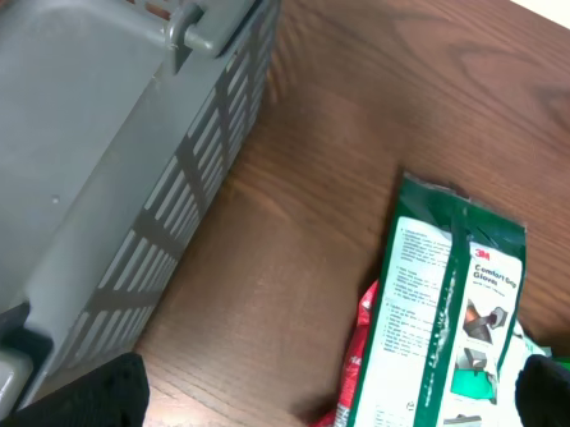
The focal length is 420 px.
Which way is the green package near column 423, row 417 from the fingertips, left or right, and how far, in inches? Reply in plain English. The horizontal offset in the image from the tool tip to the green package is 3.0in right.
How far ahead of the fingertips is the green package, measured along the gripper's pointing direction, in inches? Reply in plain English. The green package lies ahead of the gripper tips, along the gripper axis, by 6.3in.
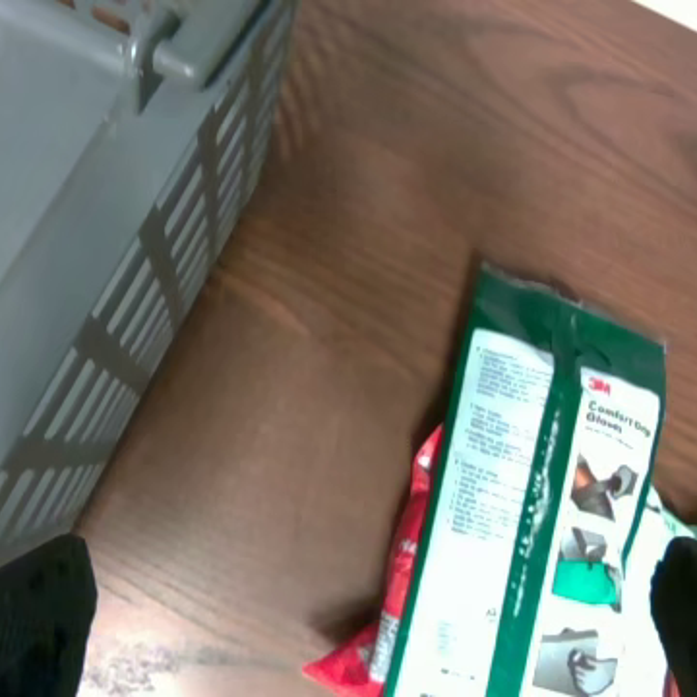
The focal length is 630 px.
Which way is the green package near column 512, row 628 from the fingertips, left or right, and how far, in inches? Reply in plain English. The horizontal offset in the image from the tool tip to the green package is 3.0in right.
How far ahead of the fingertips is the green package, measured along the gripper's pointing direction, in inches? Reply in plain English. The green package lies ahead of the gripper tips, along the gripper axis, by 6.4in.
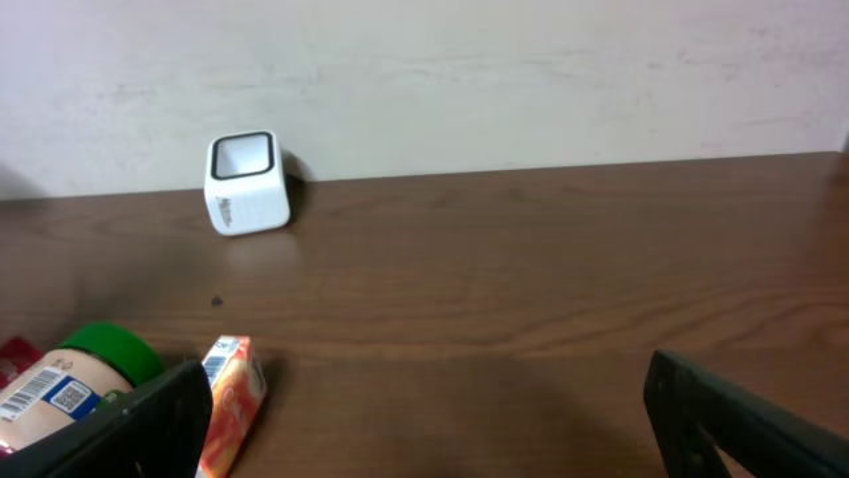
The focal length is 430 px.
Which way is the orange box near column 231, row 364 from the fingertips, left or right, and how far, in inches? Reply in plain English. The horizontal offset in the image from the tool tip to the orange box is 4.5in left.
How far ahead of the fingertips is the orange box, measured along the gripper's pointing direction, in inches? Reply in plain English. The orange box lies ahead of the gripper tips, along the gripper axis, by 5.1in.
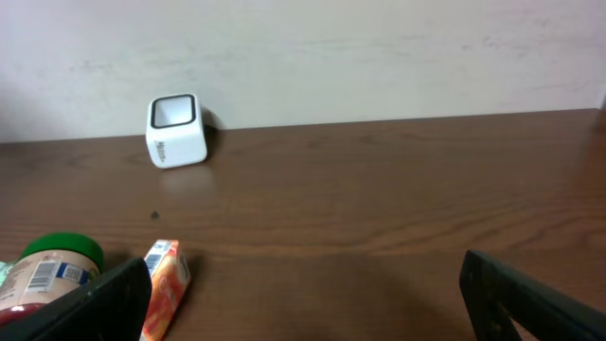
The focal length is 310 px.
Which way is the jar from the fingertips, left or right, and how far, in inches? Reply in plain English. The horizontal offset in the image from the tool tip to the jar is 7.8in left.
How far ahead of the fingertips is the jar, measured along the gripper's pointing direction, in inches? Reply in plain English. The jar lies ahead of the gripper tips, along the gripper axis, by 4.8in.
